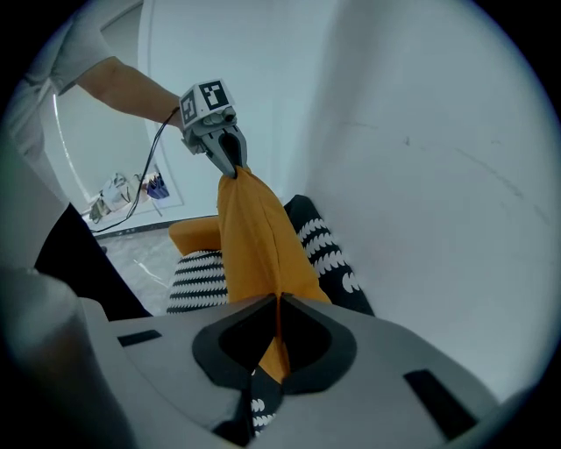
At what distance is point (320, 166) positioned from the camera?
39.7cm

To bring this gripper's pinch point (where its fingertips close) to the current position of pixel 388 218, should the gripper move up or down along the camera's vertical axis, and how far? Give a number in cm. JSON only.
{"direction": "up", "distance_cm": 6.7}

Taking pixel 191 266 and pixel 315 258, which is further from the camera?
pixel 191 266

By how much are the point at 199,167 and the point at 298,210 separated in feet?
3.283

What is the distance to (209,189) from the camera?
1121 millimetres

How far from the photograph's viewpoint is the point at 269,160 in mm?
1004

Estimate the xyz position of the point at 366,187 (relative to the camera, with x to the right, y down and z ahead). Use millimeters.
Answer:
(168, -79, 229)

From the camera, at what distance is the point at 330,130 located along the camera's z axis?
0.299 metres

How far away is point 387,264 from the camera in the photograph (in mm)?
196

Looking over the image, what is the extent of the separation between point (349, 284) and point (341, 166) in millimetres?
282

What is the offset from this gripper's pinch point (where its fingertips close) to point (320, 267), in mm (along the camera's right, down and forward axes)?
(110, 54, 232)

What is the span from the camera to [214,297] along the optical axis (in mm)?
475

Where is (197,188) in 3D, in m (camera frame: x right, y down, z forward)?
(-0.778, -0.362, 1.085)

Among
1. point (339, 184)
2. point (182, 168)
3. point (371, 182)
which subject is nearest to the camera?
point (371, 182)

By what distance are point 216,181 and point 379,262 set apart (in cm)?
124.9

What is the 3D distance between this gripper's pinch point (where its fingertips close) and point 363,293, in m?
0.254

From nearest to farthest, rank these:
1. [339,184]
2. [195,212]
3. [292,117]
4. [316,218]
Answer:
[339,184] → [316,218] → [292,117] → [195,212]

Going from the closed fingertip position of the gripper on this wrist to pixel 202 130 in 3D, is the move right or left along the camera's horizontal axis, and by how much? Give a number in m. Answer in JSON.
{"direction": "left", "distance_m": 0.140}

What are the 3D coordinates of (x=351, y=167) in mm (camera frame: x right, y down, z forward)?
(155, -132, 263)

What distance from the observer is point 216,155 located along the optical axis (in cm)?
22.1

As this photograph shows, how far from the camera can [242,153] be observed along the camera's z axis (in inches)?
10.27

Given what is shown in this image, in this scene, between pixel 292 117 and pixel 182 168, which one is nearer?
pixel 292 117

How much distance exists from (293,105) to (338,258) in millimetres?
704

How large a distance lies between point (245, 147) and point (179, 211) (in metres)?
1.337

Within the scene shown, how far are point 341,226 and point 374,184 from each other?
0.491 feet

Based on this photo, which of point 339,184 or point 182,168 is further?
point 182,168

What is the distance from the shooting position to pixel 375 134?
0.582ft
